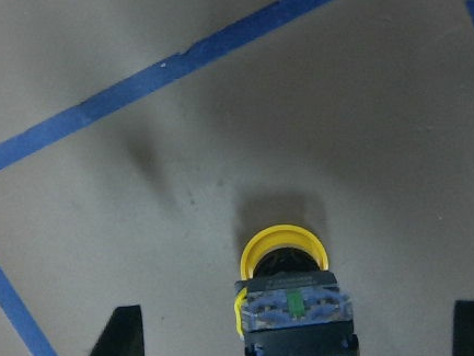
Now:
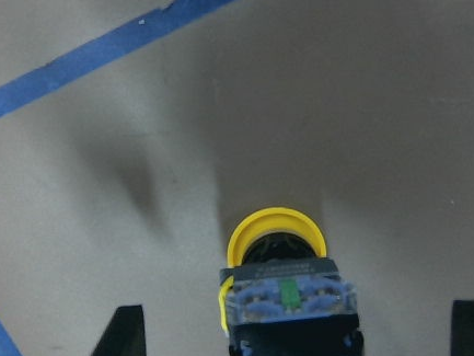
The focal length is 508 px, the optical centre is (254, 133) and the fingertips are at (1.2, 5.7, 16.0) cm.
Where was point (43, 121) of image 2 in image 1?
[77, 151]
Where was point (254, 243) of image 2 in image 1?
[264, 257]
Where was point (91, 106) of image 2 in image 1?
[119, 138]
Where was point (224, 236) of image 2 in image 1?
[238, 250]
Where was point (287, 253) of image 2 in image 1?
[293, 266]
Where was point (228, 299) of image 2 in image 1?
[243, 308]
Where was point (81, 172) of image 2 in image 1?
[110, 195]
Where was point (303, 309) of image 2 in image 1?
[307, 316]
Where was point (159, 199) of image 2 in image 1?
[179, 218]
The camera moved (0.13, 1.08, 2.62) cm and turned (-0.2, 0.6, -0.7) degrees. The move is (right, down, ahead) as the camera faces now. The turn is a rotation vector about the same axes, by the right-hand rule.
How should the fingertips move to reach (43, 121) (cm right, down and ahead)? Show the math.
In image 1: (77, 151)
Lens distortion: small
With the camera's turn undone = (77, 151) rotated by (0.2, -0.6, 0.7) degrees = (71, 147)
Parallax in x = 71 - 43 = 28 px
Pixels from centre = 71 - 254 = -183 px
Depth = (focal length * move right - pixels from centre * move ahead) / parallax = (508 * 0.13 - (-183) * 2.62) / 28 = (66.04 - (-479.46)) / 28 = 545.5 / 28 = 19.5 cm
Right of the camera = (x - centre x) * depth / focal length = (43 - 254) * 19.5 / 508 = -8.1 cm
Down from the camera = (y - centre y) * depth / focal length = (121 - 133) * 19.5 / 508 = -0.5 cm
From the fingertips = (right, down, depth) - fingertips = (-8.1, -0.5, 19.5) - (1.2, 5.7, 16.0) = (-9.3, -6.2, 3.5) cm
If I closed now, would that point be between the fingertips? no
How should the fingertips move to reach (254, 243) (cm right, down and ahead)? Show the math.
In image 1: (264, 257)
Lens distortion: small
With the camera's turn undone = (264, 257) rotated by (0.2, -0.6, 0.7) degrees = (257, 255)
Parallax in y = 255 - 243 = 12 px
Pixels from centre = 255 - 133 = 122 px
Depth = (focal length * move down - pixels from centre * move ahead) / parallax = (508 * 1.08 - 122 * 2.62) / 12 = (548.64 - 319.64) / 12 = 229 / 12 = 19.1 cm
Right of the camera = (x - centre x) * depth / focal length = (254 - 254) * 19.1 / 508 = 0.0 cm
Down from the camera = (y - centre y) * depth / focal length = (243 - 133) * 19.1 / 508 = 4.1 cm
From the fingertips = (right, down, depth) - fingertips = (0.0, 4.1, 19.1) - (1.2, 5.7, 16.0) = (-1.2, -1.6, 3.1) cm
If I closed now, would that point be between the fingertips? no
